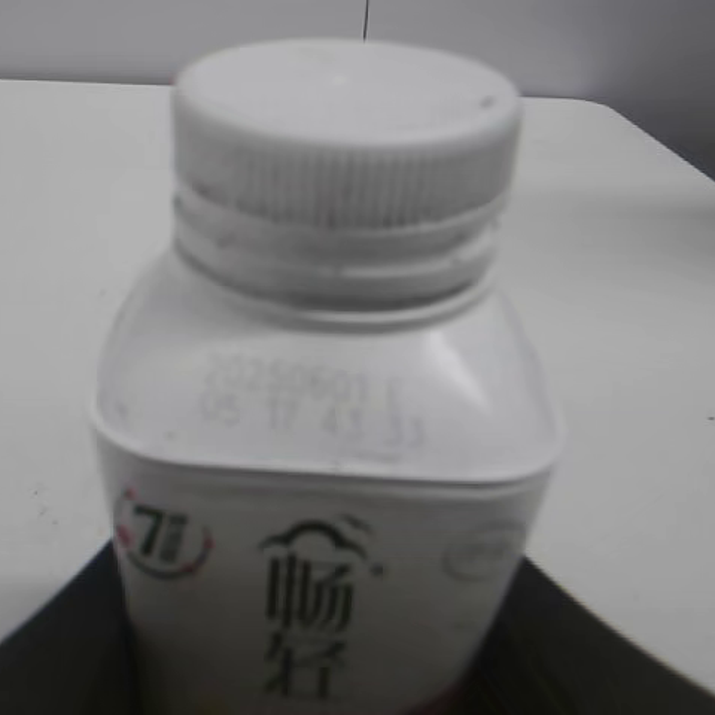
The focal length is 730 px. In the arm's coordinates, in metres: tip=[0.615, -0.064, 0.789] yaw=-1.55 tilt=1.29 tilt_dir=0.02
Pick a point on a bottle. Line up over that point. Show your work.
Bottle: at (265, 581)
Spot straight below the gripper: (300, 704)
Error right in the picture ≈ -0.006 m
Error up in the picture ≈ -0.029 m, ignoring height (the point only appears above the landing spot because of the viewpoint)
Picture right, in the arm's axes = (cos(yaw), sin(yaw)) = (cos(-1.55), sin(-1.55)) = (0.021, -1.000)
Picture up, in the arm's axes = (-sin(yaw), cos(yaw)) = (1.000, 0.021)
Move = error right × picture right + error up × picture up = -0.006 × (0.021, -1.000) + (-0.029) × (1.000, 0.021) = (-0.029, 0.005) m
New position = tip + move = (0.615, -0.064) + (-0.029, 0.005) = (0.586, -0.059) m
Distance to move = √((-0.029)² + 0.005²) = 0.029 m
Lined up before moving (within 0.02 m)? 0.029 ≥ 0.02, so no
